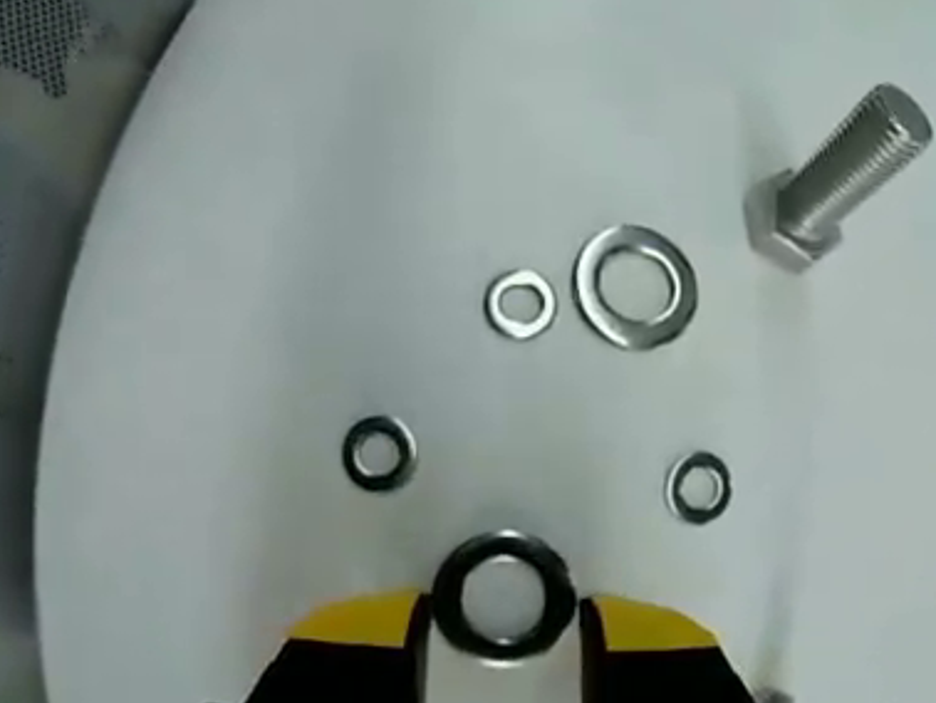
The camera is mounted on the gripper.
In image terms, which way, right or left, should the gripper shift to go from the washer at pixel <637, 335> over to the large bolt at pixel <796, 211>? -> right
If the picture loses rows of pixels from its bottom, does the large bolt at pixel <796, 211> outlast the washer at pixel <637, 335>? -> yes
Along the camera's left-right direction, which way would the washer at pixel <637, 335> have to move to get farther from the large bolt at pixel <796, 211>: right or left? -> left
